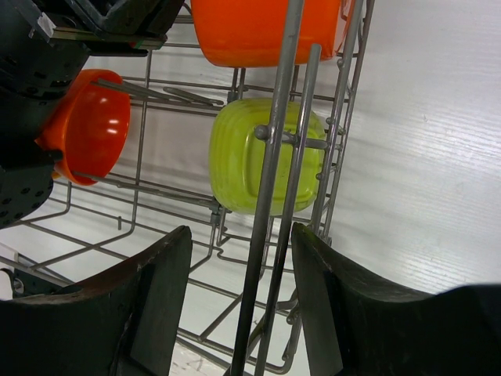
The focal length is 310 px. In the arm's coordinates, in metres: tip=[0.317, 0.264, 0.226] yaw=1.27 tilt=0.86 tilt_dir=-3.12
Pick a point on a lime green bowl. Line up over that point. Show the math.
Lime green bowl: pixel (236, 152)
Where the gripper would land: (290, 206)
Error right in the image ≈ -0.034 m
Error up in the image ≈ 0.042 m
Image right, in the arm's axes = (cos(yaw), sin(yaw)) = (cos(1.27), sin(1.27)) = (0.296, 0.955)
Image up, in the arm's axes = (-sin(yaw), cos(yaw)) = (-0.955, 0.296)
Move = error right * image right + error up * image up = -0.034 * (0.296, 0.955) + 0.042 * (-0.955, 0.296) = (-0.050, -0.020) m
New position = tip + move = (0.317, 0.264) + (-0.050, -0.020) = (0.267, 0.244) m
Distance to move = sqrt((-0.050)^2 + (-0.020)^2) = 0.054 m
Lined up before the move (within 0.02 m)? 0.054 >= 0.02, so no
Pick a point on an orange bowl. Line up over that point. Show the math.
Orange bowl: pixel (88, 127)
Where the gripper would land: (290, 206)
Error right in the image ≈ -0.207 m
Error up in the image ≈ 0.073 m
Image right, in the arm's axes = (cos(yaw), sin(yaw)) = (cos(1.27), sin(1.27)) = (0.296, 0.955)
Image up, in the arm's axes = (-sin(yaw), cos(yaw)) = (-0.955, 0.296)
Move = error right * image right + error up * image up = -0.207 * (0.296, 0.955) + 0.073 * (-0.955, 0.296) = (-0.131, -0.176) m
New position = tip + move = (0.317, 0.264) + (-0.131, -0.176) = (0.186, 0.088) m
Distance to move = sqrt((-0.131)^2 + (-0.176)^2) = 0.219 m
Lined up before the move (within 0.02 m)? 0.219 >= 0.02, so no
